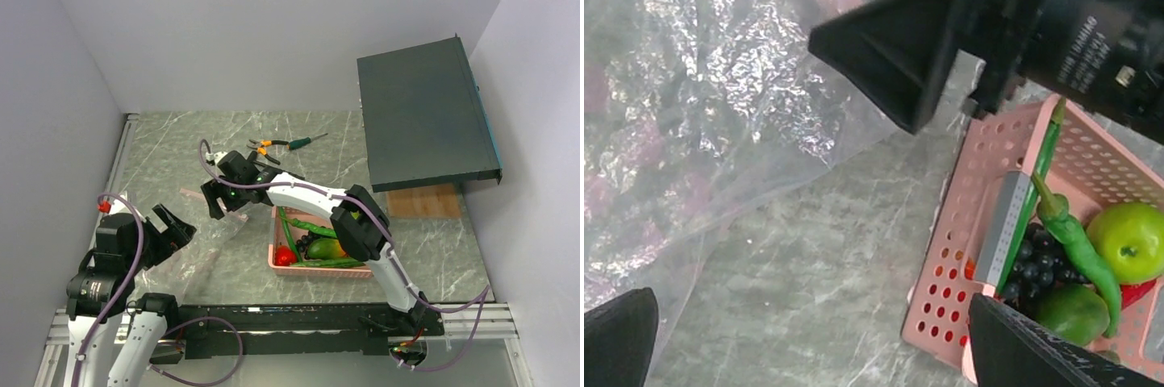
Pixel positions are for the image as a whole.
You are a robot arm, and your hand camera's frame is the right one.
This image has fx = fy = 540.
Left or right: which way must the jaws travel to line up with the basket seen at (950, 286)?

Right

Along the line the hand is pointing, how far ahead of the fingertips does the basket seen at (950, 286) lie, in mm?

145mm

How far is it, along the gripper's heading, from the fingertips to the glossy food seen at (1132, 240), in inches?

8.8in

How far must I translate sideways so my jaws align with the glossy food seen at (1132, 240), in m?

Right: 0.270m

